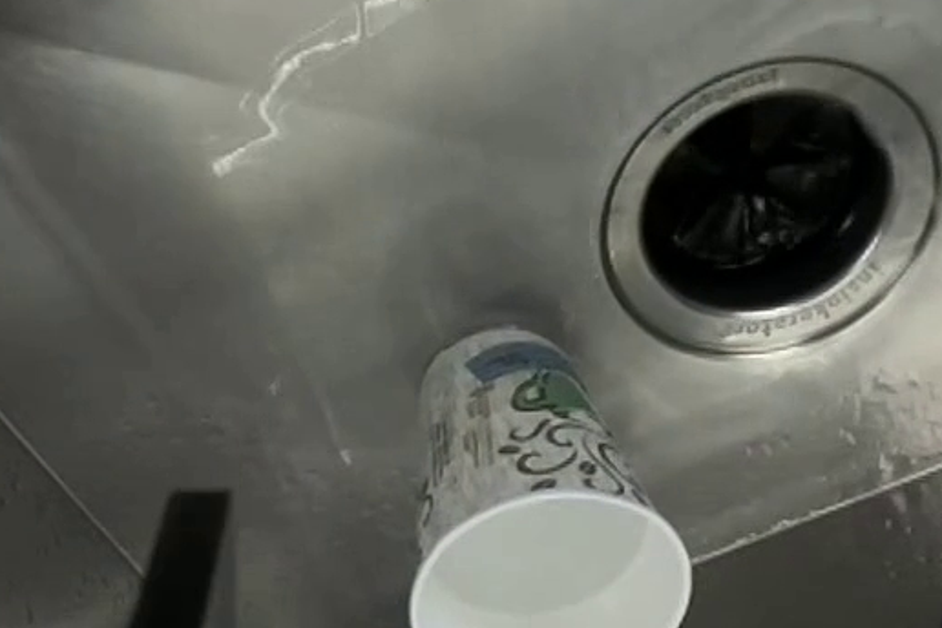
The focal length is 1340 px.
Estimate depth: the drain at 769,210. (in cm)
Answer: Maybe 47.3 cm.
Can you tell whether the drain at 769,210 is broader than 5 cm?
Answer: yes
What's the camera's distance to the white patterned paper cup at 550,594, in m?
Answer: 0.432 m or so.
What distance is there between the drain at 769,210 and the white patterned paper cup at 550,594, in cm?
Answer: Approximately 15.9 cm.
